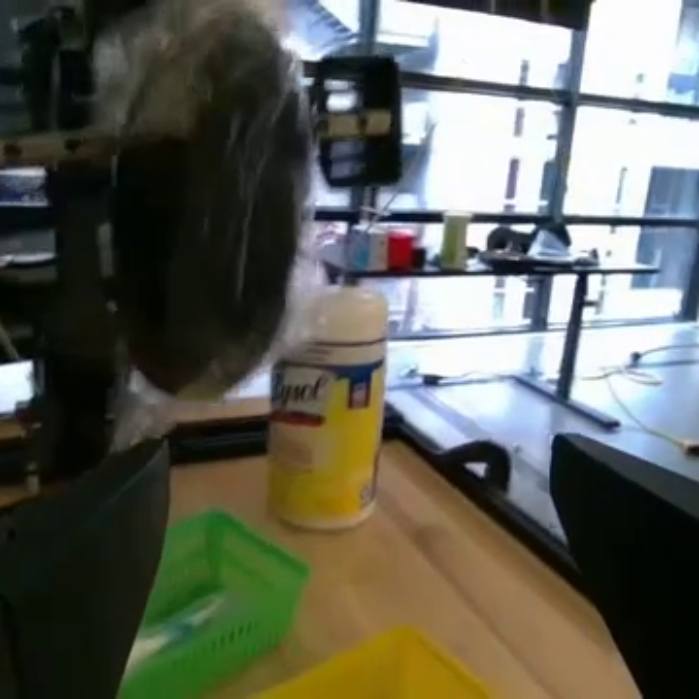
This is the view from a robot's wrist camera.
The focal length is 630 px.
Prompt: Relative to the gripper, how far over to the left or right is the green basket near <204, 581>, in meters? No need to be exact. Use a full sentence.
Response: The off-center distance of the green basket near <204, 581> from the gripper centerline is 0.10 meters to the left.

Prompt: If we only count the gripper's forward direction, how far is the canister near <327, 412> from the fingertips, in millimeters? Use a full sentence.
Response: Counting only the direction the gripper points, the canister near <327, 412> is ahead of the jaw tips by 393 millimeters.

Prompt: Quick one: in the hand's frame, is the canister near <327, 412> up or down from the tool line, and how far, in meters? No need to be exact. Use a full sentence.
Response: The up/down move of the end effector in its own frame that lines it up with the canister near <327, 412> is 0.18 meters down.

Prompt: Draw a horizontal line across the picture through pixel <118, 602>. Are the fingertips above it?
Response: Yes.

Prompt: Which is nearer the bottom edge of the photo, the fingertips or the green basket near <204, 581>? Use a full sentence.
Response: The green basket near <204, 581> is nearer the bottom of the photo than the fingertips.

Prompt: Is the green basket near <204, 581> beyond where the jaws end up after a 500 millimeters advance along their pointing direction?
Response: no

